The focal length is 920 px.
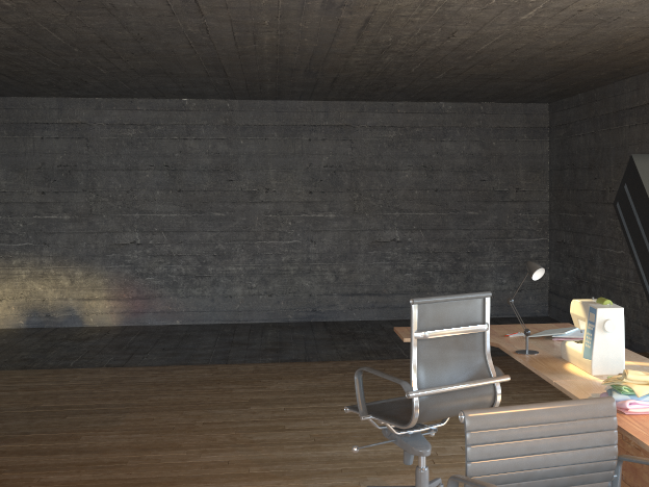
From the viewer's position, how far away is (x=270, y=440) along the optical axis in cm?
546

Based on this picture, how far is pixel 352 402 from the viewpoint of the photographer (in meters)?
6.39

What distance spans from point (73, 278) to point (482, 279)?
4.74 meters

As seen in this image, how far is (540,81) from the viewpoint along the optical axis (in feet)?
28.6

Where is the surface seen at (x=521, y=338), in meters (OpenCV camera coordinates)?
(0.96, 0.46, 4.43)

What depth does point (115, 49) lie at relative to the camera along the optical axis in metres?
6.96

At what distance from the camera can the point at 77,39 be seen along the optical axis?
6.50 m

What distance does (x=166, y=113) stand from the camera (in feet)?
35.1

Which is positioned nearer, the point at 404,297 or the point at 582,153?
the point at 582,153

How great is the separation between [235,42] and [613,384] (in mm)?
4334

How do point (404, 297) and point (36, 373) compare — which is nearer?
point (36, 373)

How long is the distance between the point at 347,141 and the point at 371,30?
4.81 m

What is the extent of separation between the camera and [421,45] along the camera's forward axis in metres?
6.58

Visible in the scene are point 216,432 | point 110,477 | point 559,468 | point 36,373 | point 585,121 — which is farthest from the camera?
point 585,121

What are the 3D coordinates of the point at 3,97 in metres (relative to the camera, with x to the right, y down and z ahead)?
(-3.57, -1.64, 10.58)

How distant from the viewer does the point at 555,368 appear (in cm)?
367

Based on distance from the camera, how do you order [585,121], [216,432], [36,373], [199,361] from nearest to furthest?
[216,432], [36,373], [199,361], [585,121]

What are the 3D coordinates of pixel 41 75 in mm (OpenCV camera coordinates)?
(-2572, -1537, 8578)

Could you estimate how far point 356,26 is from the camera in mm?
5864

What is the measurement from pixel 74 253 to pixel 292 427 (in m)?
5.71

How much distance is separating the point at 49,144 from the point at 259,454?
6510 mm

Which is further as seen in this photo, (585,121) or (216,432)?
(585,121)

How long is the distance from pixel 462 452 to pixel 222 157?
6333mm
